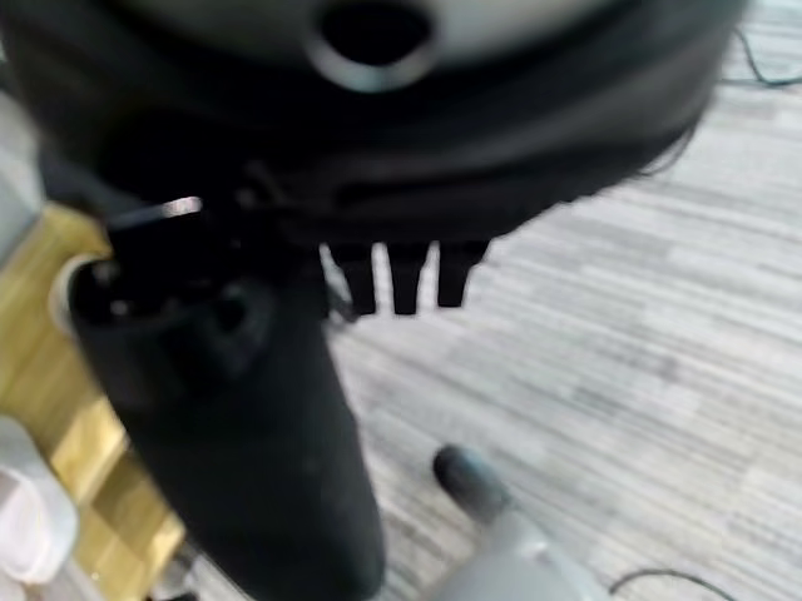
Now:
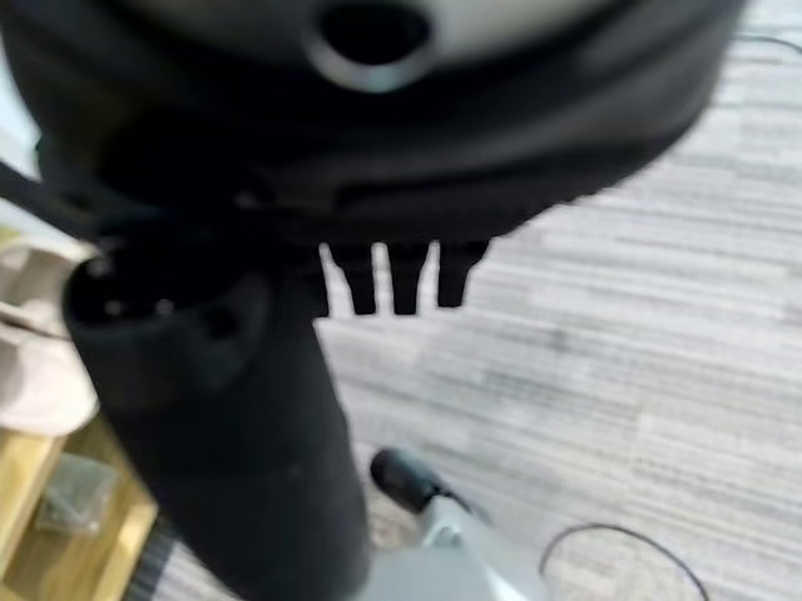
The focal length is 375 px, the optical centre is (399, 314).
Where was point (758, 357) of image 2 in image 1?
out of view
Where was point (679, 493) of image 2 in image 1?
[777, 559]
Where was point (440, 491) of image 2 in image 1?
[509, 502]
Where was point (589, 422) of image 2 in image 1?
[687, 464]
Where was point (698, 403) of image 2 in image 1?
out of view
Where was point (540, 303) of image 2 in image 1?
[649, 323]
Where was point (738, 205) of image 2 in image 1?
out of view
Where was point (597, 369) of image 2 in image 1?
[706, 408]
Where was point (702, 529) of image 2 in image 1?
[793, 600]
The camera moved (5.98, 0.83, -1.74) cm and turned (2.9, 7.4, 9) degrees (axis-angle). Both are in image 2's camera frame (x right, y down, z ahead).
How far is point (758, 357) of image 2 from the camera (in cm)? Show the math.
In image 1: out of view, so can't triangulate
Estimated depth ≈ 49.7 cm
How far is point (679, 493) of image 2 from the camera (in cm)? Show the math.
In image 1: (777, 559)
Lens distortion: too large to triangulate
Estimated depth ≈ 47.1 cm
